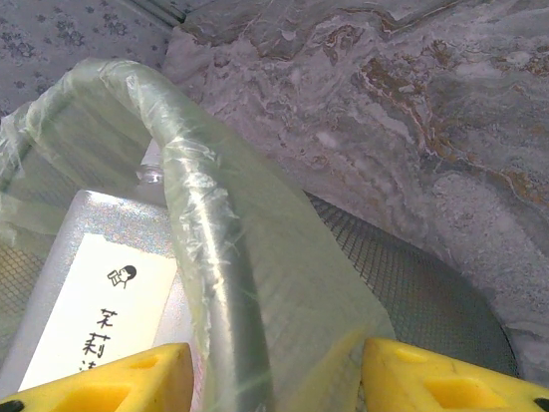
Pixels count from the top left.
Camera-to-point at x=235, y=336 range? Somewhere near 64mm.
Compared to the point at x=416, y=179, how much farther from the lens is the point at x=344, y=110? By about 75mm.
Let me know the depth of the point at x=170, y=333. It's roughly 121mm from the lens.
What depth does the camera see the point at x=435, y=228 at? Around 325mm.
Along the viewing direction, how far away is the point at x=204, y=24? Close to 682mm.
Find the distance between the point at x=174, y=389 and the camera. I'd estimate 79mm.
How far does the point at x=235, y=336 sit from the point at x=170, y=333? Just about 65mm.
